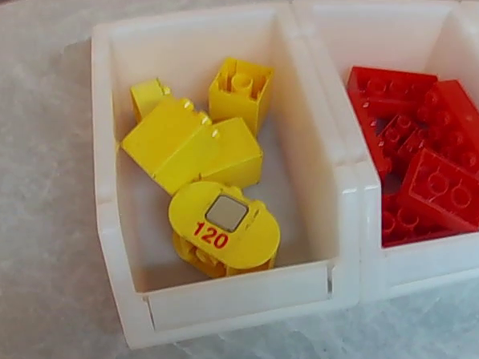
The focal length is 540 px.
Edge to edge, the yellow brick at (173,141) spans 0.043 metres.
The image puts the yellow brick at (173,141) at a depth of 0.271 metres.
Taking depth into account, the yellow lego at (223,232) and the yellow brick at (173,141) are 0.055 metres apart.
